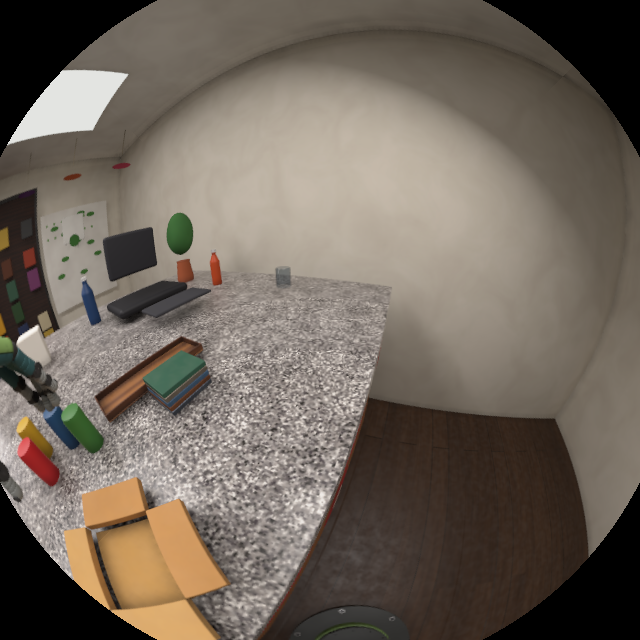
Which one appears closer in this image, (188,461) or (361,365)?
(188,461)

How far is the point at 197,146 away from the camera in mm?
1296

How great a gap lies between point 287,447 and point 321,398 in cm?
12.4

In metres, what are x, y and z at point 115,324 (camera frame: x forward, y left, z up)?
(0.659, 0.913, -0.020)

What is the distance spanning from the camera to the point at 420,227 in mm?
1082

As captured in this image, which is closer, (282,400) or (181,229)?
(282,400)

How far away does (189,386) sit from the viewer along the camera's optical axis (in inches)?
14.11

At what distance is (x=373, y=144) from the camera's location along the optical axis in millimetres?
954

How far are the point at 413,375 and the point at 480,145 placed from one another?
64.80 inches

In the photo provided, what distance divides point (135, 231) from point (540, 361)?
2746 millimetres

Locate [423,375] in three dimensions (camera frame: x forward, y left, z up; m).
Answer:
(1.460, -0.776, -0.416)

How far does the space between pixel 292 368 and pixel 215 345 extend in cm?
24.7

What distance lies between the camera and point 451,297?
1173 millimetres

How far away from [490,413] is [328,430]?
6.247 ft

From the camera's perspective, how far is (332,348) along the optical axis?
555 millimetres

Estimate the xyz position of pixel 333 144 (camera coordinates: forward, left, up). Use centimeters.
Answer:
(102.8, -8.3, 108.5)

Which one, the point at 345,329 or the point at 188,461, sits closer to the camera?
the point at 188,461

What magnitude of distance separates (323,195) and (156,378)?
1296 millimetres

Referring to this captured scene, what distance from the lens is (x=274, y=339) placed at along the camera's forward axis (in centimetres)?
59.3

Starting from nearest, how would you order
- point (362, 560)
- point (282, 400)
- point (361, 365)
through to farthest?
1. point (282, 400)
2. point (361, 365)
3. point (362, 560)

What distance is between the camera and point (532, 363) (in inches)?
41.70

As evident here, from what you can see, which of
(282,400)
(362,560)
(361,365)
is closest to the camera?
(282,400)

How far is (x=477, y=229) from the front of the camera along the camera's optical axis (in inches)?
37.24
